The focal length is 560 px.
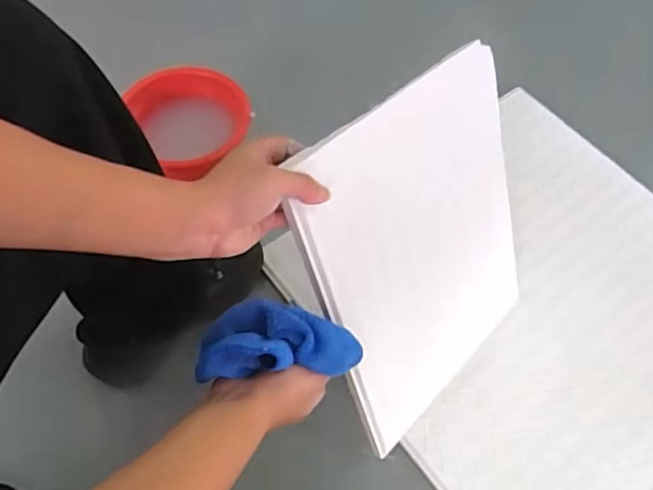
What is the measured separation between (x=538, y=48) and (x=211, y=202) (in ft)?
6.23

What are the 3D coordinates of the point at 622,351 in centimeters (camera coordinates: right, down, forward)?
(41.4, 14.9, 77.0)

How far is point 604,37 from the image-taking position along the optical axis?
194.7 cm

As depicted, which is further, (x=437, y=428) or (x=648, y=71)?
(x=648, y=71)

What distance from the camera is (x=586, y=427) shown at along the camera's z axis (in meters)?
0.72

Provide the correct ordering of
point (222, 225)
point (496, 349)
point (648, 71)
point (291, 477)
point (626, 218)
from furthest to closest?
point (648, 71) → point (626, 218) → point (496, 349) → point (291, 477) → point (222, 225)

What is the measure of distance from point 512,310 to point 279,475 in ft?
1.29

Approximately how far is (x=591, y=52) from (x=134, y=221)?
6.698 ft

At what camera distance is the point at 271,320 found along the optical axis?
48.2cm

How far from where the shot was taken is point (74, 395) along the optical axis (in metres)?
0.71

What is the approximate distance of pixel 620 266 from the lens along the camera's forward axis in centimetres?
83.2

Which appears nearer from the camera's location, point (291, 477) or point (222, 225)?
point (222, 225)

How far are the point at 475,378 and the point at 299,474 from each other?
10.35 inches

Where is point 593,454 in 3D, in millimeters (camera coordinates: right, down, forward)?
(340, 267, 701)

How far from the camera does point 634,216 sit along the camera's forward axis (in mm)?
869

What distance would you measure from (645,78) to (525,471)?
1.86m

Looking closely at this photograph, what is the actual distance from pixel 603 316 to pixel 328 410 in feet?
1.38

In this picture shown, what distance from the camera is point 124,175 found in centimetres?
39.4

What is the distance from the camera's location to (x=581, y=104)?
6.964 ft

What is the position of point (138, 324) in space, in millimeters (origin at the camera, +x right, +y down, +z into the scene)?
(-233, 99, 700)

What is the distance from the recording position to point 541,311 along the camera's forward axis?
0.80m

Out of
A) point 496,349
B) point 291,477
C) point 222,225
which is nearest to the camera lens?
point 222,225
